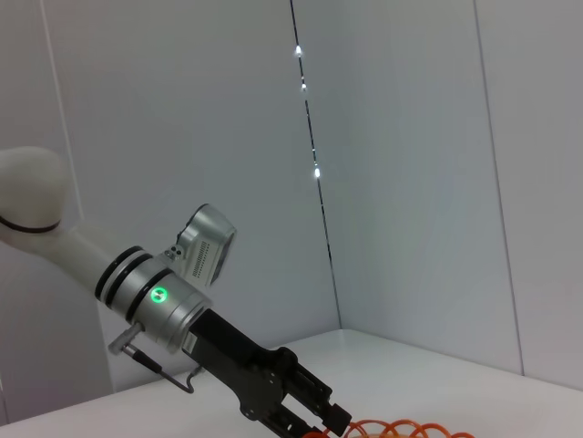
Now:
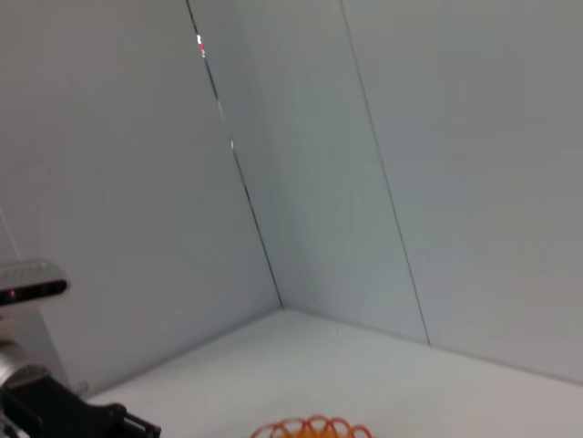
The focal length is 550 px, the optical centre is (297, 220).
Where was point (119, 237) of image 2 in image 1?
[188, 223]
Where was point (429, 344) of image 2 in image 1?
[523, 374]
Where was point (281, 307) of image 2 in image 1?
[340, 327]
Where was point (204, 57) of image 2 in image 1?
[300, 58]
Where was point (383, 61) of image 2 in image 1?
[514, 40]
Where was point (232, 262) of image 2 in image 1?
[297, 271]
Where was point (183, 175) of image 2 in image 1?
[261, 171]
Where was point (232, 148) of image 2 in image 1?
[314, 152]
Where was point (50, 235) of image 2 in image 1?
[121, 209]
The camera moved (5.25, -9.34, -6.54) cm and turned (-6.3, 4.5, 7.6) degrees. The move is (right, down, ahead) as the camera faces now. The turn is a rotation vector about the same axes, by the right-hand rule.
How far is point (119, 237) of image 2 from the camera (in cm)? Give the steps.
Same point in image 1: (188, 223)
Lens distortion: small
Corrected for the turn = (188, 223) rotated by (6.3, -4.5, -7.6) degrees = (139, 180)
Disparity in y = 180 - 237 = -57 px
Pixels from centre = 180 - 220 = -40 px
Depth = (focal length × move down - pixels from centre × move ahead) / disparity = (550 × (-9.34) - (-40) × (-6.54)) / (-57) = (-5137 - 261.6) / (-57) = -5398.6 / (-57) = 94.7 cm
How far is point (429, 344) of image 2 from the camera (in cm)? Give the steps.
Same point in image 1: (523, 374)
Lens distortion: small
Corrected for the turn = (523, 374) rotated by (6.3, -4.5, -7.6) degrees = (483, 281)
Disparity in y = 281 - 344 = -63 px
Pixels from centre = 281 - 220 = 61 px
Depth = (focal length × move down - pixels from centre × move ahead) / disparity = (550 × (-9.34) - 61 × (-6.54)) / (-63) = (-5137 - (-398.94)) / (-63) = -4738.06 / (-63) = 75.2 cm
